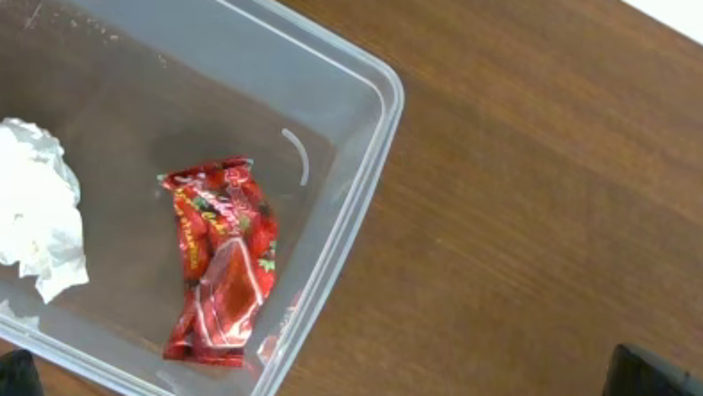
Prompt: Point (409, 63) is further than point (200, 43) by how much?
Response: approx. 2.7 inches

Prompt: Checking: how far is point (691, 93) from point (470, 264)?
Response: approx. 9.4 inches

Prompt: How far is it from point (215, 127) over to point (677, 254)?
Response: approx. 13.2 inches

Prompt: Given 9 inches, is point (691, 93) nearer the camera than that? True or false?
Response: false

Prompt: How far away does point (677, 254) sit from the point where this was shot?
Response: approx. 16.7 inches

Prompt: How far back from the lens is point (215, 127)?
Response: approx. 14.2 inches

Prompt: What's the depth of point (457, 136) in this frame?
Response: approx. 15.8 inches

